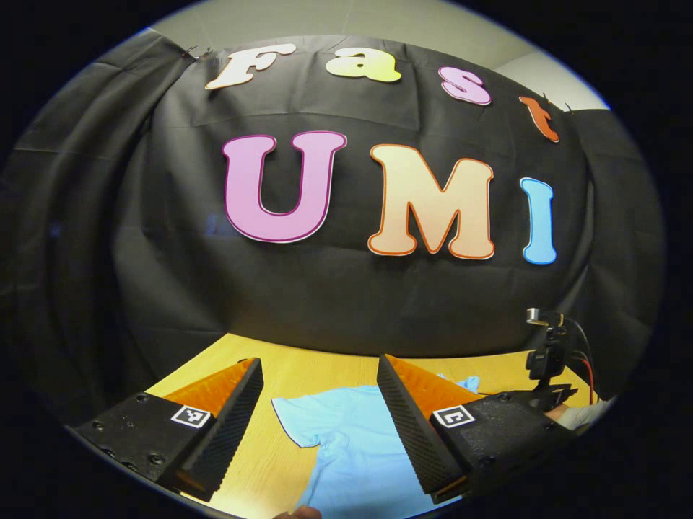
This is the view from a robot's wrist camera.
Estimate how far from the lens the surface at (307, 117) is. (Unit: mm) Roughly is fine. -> 466mm
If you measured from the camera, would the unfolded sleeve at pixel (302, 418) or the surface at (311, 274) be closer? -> the unfolded sleeve at pixel (302, 418)
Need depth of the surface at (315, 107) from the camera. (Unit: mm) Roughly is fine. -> 462mm
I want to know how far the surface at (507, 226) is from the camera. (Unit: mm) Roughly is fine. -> 494mm
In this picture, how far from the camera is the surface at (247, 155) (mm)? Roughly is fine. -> 477mm
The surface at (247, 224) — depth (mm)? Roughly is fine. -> 509mm
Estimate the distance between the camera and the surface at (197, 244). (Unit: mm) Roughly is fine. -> 522mm
